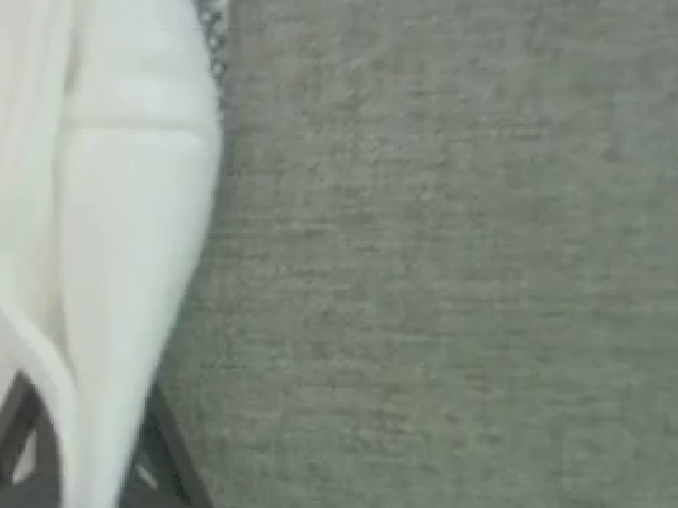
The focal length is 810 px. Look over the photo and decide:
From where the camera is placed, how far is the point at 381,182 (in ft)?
0.306

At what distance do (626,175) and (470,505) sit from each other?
0.036 meters

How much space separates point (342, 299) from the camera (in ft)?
0.302

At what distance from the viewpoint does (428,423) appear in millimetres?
91

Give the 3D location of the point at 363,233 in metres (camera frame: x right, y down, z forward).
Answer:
(0.002, -0.002, 0.093)

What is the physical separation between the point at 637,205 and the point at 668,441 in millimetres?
23

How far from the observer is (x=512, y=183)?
3.67 inches

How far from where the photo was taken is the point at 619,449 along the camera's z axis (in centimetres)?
9.2

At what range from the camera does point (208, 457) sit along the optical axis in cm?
9.2

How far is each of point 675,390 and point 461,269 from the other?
2.2cm

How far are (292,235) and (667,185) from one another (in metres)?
0.035

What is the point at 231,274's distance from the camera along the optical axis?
9.3cm

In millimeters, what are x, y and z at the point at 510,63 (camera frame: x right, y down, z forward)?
(16, -19, 95)

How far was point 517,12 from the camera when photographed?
0.313 ft

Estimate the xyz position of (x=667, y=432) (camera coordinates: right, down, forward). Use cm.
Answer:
(3.0, 1.8, 9.2)

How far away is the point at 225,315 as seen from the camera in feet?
0.303

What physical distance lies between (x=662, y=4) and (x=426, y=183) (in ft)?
0.091
